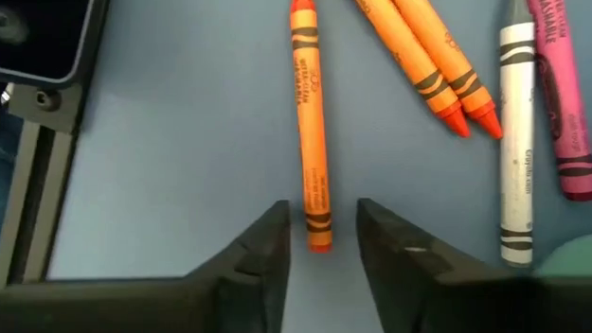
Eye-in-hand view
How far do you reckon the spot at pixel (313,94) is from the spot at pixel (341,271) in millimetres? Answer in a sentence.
The actual distance between the spot at pixel (313,94) and the spot at pixel (341,271) is close to 66 millimetres.
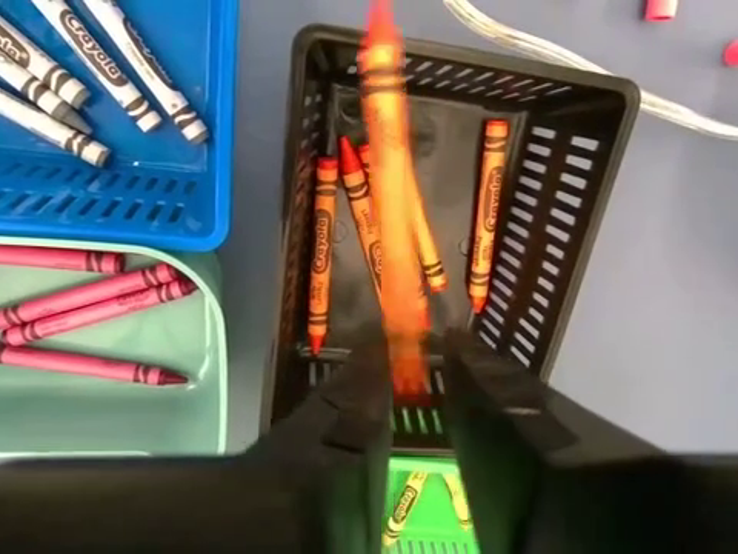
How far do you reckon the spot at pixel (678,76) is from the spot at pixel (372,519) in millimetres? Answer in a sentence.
The actual distance between the spot at pixel (678,76) and the spot at pixel (372,519) is close to 226 millimetres.
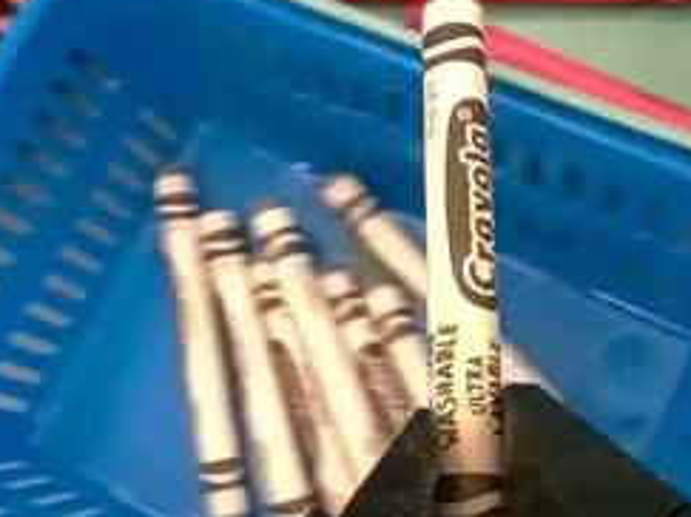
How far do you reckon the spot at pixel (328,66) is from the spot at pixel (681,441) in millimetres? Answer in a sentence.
The actual distance between the spot at pixel (328,66) and the spot at pixel (681,441) is close to 93 millimetres.
